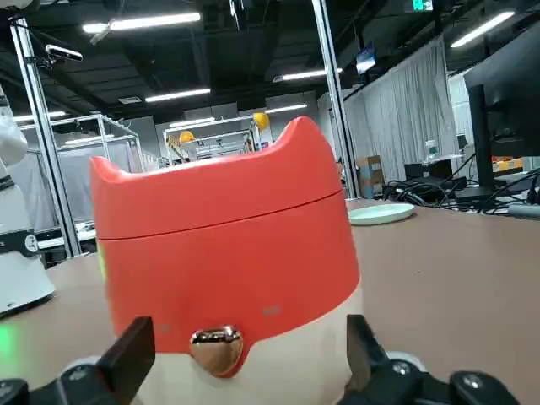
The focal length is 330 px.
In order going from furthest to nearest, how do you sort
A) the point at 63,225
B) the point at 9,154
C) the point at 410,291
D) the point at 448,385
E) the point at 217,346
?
the point at 63,225
the point at 9,154
the point at 410,291
the point at 217,346
the point at 448,385

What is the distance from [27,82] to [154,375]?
1406 mm

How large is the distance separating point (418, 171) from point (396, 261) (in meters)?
0.841

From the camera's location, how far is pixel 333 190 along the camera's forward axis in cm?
19.3

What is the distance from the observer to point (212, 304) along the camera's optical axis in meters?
0.159

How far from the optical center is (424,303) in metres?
0.351

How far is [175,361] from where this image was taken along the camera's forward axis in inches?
6.52

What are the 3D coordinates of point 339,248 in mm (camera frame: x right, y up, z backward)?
(40, -26, -189)

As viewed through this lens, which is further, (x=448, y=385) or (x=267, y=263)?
(x=267, y=263)

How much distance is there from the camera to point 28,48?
1169 mm

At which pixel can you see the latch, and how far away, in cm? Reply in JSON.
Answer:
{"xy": [217, 348], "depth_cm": 15.6}

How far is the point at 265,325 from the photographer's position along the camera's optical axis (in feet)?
0.533

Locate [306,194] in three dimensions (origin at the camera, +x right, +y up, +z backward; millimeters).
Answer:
(19, 5, -172)

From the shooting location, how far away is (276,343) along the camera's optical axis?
16.4cm

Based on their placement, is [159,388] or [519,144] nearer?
[159,388]

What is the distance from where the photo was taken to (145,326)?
12.9 centimetres

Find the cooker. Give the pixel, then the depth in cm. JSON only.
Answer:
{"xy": [245, 288], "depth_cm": 16.0}

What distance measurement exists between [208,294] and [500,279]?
367 millimetres

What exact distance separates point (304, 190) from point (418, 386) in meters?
0.103
